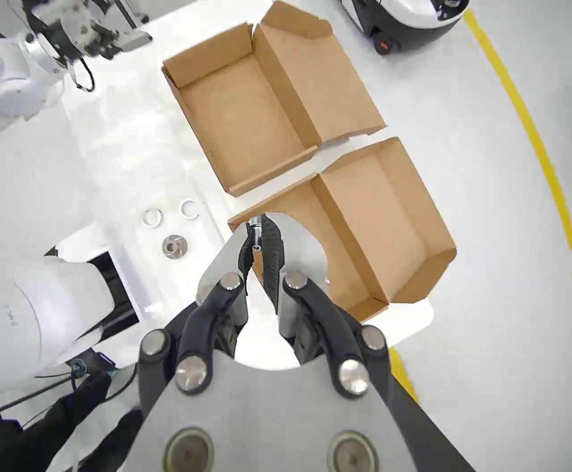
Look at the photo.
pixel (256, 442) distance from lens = 2 inches.
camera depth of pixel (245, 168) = 20 inches.
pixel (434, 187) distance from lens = 47 inches.
